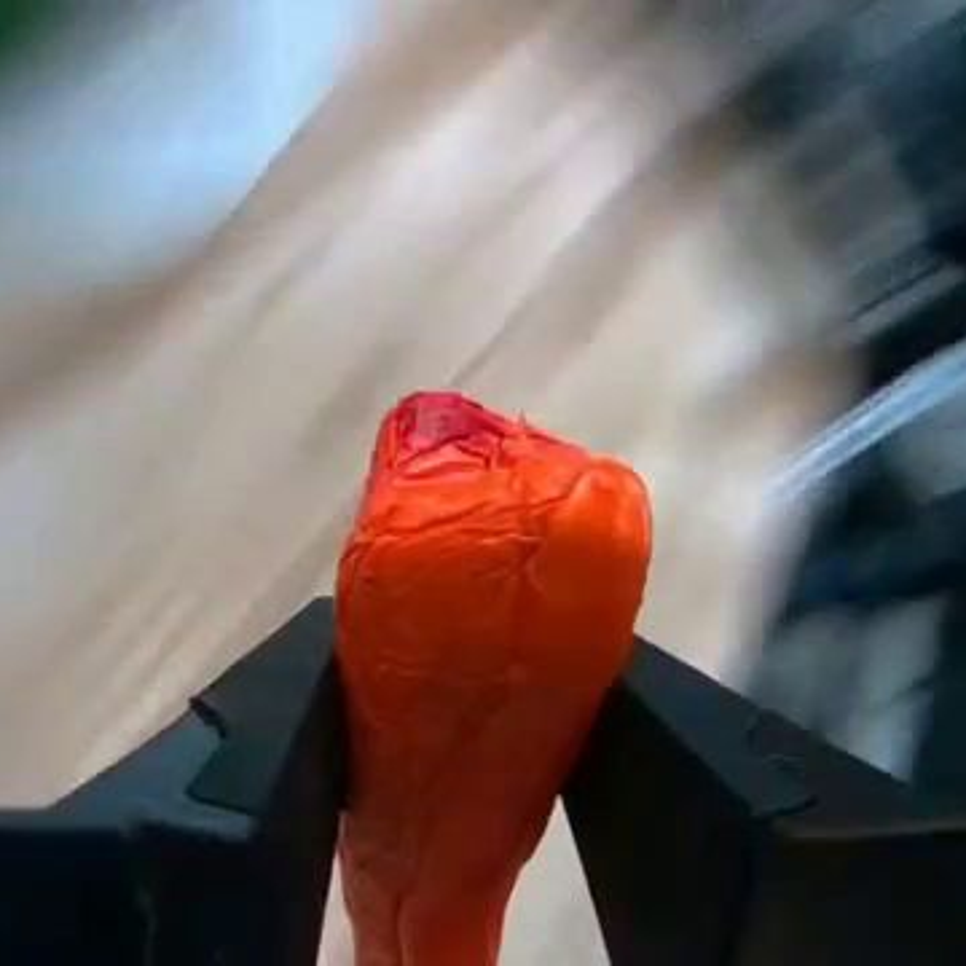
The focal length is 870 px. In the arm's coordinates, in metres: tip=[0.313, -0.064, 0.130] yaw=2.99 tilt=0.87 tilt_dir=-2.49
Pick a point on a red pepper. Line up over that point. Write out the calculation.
Red pepper: at (478, 669)
Where the gripper would land: (45, 668)
Error right in the image ≈ -0.020 m (as if seen from straight overhead; perspective puts the point's pixel right of the landing spot)
Error up in the image ≈ -0.004 m
Image right, in the arm's axes = (cos(yaw), sin(yaw)) = (cos(2.99), sin(2.99)) = (-0.989, 0.151)
Image up, in the arm's axes = (-sin(yaw), cos(yaw)) = (-0.151, -0.989)
Move = error right × image right + error up × image up = -0.020 × (-0.989, 0.151) + (-0.004) × (-0.151, -0.989) = (0.020, 0.001) m
Target = tip + move = (0.313, -0.064) + (0.020, 0.001) = (0.333, -0.063) m
Distance to move = √(0.020² + 0.001²) = 0.02002 m
Lined up before the move (within 0.02 m)? 0.02002 ≥ 0.02, so no
